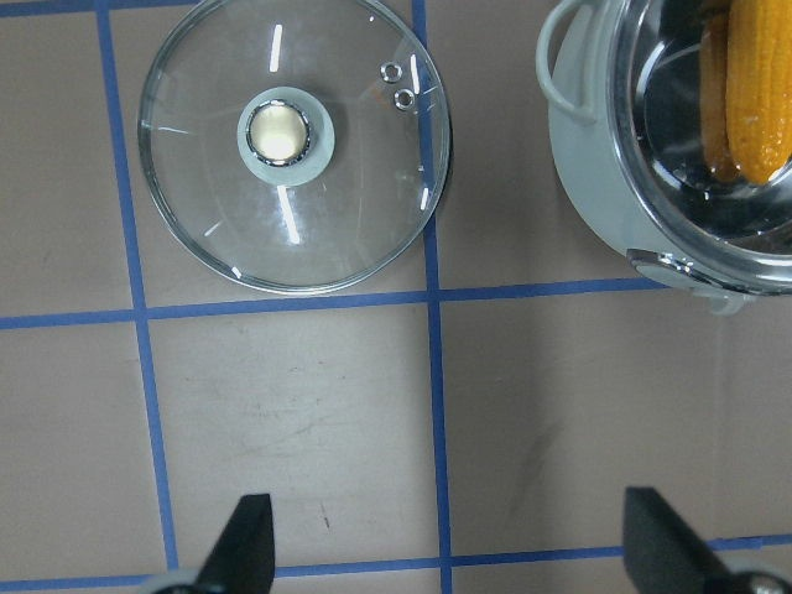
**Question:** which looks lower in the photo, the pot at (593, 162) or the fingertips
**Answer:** The fingertips

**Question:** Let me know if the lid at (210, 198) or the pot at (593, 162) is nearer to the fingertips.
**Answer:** The pot

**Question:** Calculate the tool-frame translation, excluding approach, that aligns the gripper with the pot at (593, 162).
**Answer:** Right by 4.3 inches, up by 4.8 inches

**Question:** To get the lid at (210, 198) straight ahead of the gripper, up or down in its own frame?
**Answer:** Up

